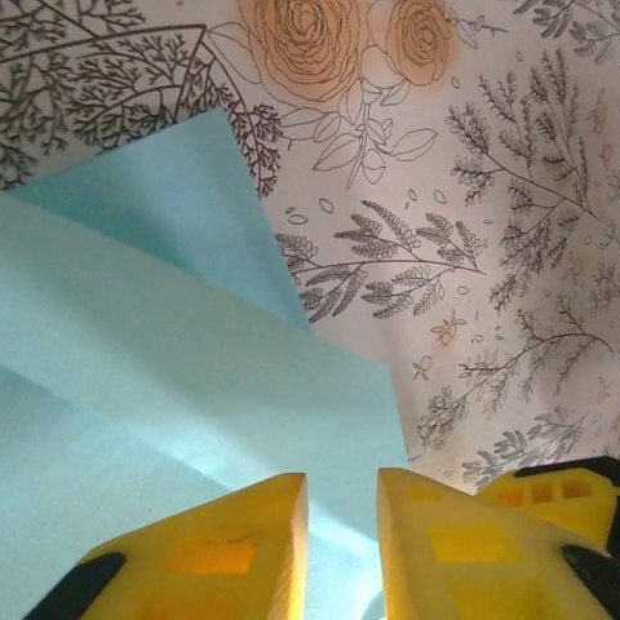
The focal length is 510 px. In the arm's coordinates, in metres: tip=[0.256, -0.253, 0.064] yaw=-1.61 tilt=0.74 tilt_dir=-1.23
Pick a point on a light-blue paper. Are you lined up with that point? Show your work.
Light-blue paper: pixel (101, 358)
Where the gripper would land, going straight down: (221, 416)
Gap right in the picture ≈ -0.027 m
Gap up in the picture ≈ 0.022 m
Picture right, in the arm's axes = (cos(yaw), sin(yaw)) = (cos(-1.61), sin(-1.61)) = (-0.039, -0.999)
Picture up, in the arm's axes = (-sin(yaw), cos(yaw)) = (0.999, -0.039)
Move = gap right × picture right + gap up × picture up = -0.027 × (-0.039, -0.999) + 0.022 × (0.999, -0.039) = (0.023, 0.026) m
Goal = tip + move = (0.256, -0.253) + (0.023, 0.026) = (0.279, -0.227) m
Length of the move = √(0.023² + 0.026²) = 0.035 m
Lined up (within 0.02 m)? 0.035 ≥ 0.02, so no
